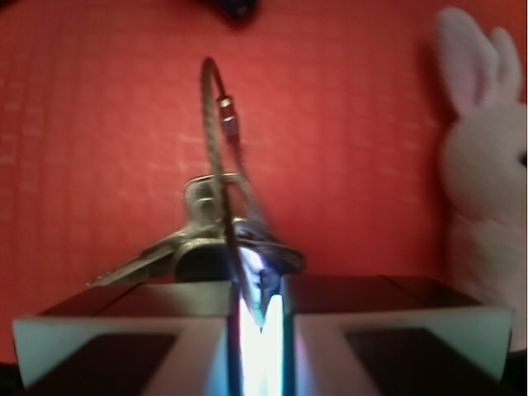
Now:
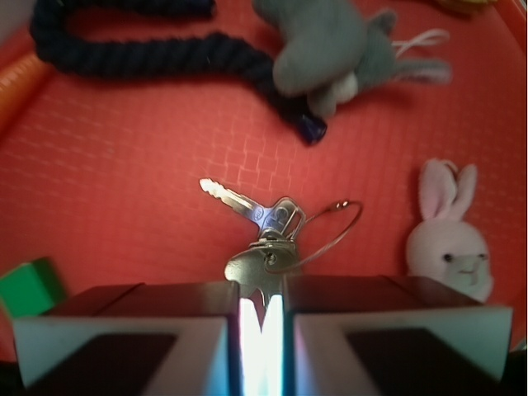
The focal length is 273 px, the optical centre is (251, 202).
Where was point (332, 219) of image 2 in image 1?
[304, 145]
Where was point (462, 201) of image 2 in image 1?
[509, 75]
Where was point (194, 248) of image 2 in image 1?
[67, 236]
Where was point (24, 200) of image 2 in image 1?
out of view
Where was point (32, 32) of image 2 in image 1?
out of view
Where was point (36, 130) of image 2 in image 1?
out of view
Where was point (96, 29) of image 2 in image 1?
out of view
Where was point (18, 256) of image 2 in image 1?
out of view
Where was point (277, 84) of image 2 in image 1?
out of view
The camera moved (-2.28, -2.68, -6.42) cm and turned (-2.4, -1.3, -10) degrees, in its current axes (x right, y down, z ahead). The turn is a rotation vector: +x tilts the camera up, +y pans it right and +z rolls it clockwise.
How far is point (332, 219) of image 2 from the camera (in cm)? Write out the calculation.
Match in image 1: (304, 145)
Lens distortion: small
With the camera's turn undone = (304, 145) rotated by (2.4, 1.3, 10) degrees = (321, 143)
Disparity in y = 143 − 219 = -76 px
Pixels from centre = 143 − 202 = -59 px
Depth = (focal length × move down − pixels from centre × move ahead) ÷ disparity = (273 × (-2.68) − (-59) × (-6.42)) ÷ (-76) = (-731.64 − 378.78) ÷ (-76) = -1110.42 ÷ (-76) = 14.6 cm
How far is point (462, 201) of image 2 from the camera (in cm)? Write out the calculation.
Match in image 1: (509, 75)
Lens distortion: too large to triangulate
Depth ≈ 13.1 cm
